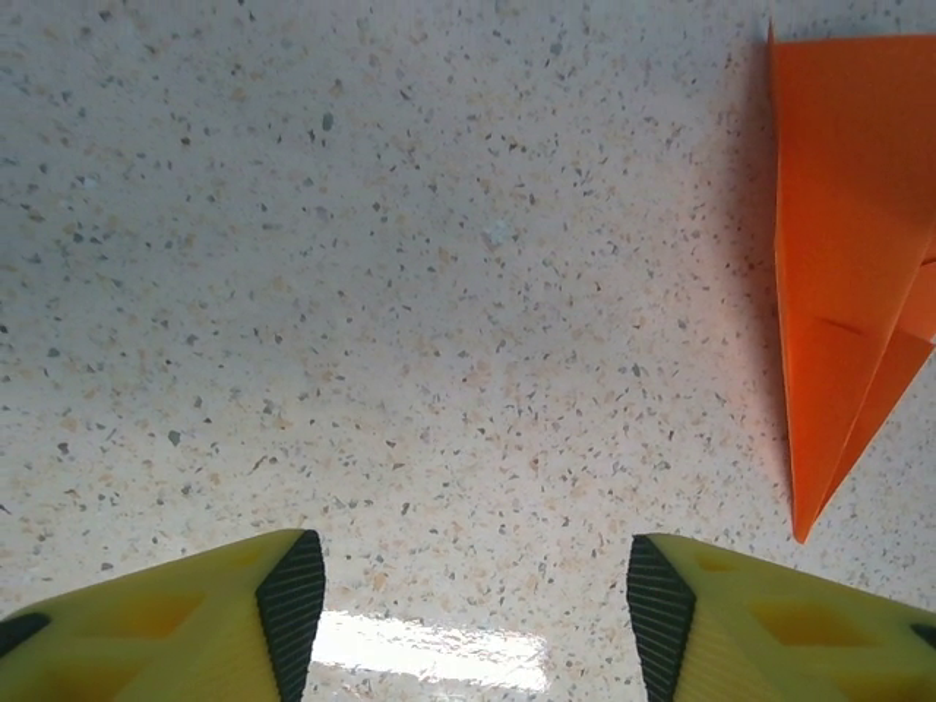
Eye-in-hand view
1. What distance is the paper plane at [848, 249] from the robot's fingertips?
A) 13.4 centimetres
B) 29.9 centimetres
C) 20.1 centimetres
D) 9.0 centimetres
C
